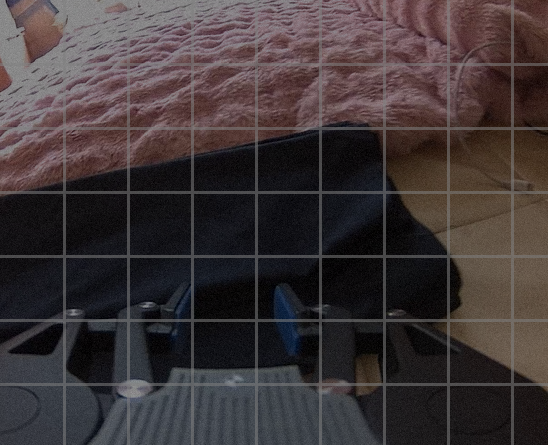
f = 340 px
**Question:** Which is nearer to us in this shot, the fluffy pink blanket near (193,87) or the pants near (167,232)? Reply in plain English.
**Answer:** The pants is nearer the lens.

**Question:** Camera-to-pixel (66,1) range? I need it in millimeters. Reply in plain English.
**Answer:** Pixel (66,1) sits about 1556 mm away.

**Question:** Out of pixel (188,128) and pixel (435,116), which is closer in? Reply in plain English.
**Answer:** Pixel (435,116), I think.

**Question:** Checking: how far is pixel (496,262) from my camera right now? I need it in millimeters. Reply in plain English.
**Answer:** 192 mm from the camera.

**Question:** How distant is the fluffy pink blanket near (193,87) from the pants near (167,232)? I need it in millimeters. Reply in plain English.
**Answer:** The distance is about 217 mm.

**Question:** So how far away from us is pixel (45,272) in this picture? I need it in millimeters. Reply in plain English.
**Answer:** About 205 mm.

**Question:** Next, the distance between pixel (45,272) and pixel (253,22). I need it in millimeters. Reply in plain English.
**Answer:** Close to 626 mm.

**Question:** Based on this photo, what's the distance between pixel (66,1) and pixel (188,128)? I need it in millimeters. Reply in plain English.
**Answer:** Just about 2252 mm.

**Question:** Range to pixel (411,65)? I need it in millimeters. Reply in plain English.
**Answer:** That's 333 mm.

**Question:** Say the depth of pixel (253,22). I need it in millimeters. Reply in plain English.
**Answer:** About 614 mm from the camera.

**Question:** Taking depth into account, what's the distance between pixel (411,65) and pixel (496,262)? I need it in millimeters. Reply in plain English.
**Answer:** Somewhere around 248 mm.

